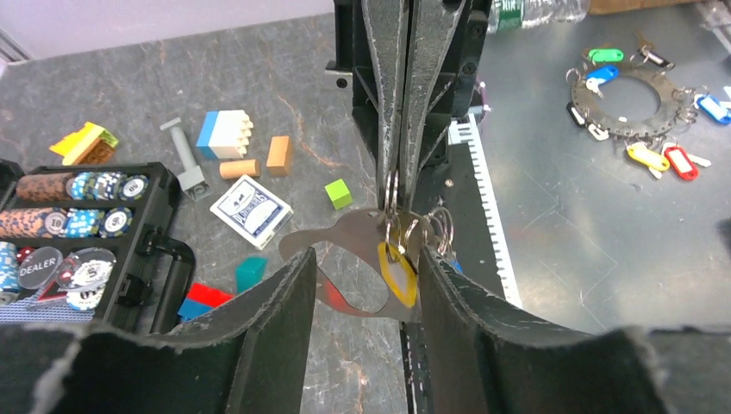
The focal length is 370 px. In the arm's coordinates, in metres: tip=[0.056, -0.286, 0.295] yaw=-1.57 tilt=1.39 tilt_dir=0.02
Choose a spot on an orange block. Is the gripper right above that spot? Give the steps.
Orange block: pixel (280, 147)
Spot straight below the gripper: (407, 354)
Offset right in the picture ≈ -0.156 m
Offset up in the picture ≈ 0.266 m
Picture right, in the arm's axes = (cos(yaw), sin(yaw)) = (cos(-1.57), sin(-1.57)) = (0.001, -1.000)
Picture up, in the arm's axes = (-sin(yaw), cos(yaw)) = (1.000, 0.001)
Move = offset right * picture right + offset up * picture up = -0.156 * (0.001, -1.000) + 0.266 * (1.000, 0.001) = (0.266, 0.156) m
Target = tip + move = (0.056, -0.286) + (0.266, 0.156) = (0.322, -0.130) m
Distance to move = sqrt(0.266^2 + 0.156^2) = 0.308 m
Lined up (within 0.02 m)? 0.308 >= 0.02, so no
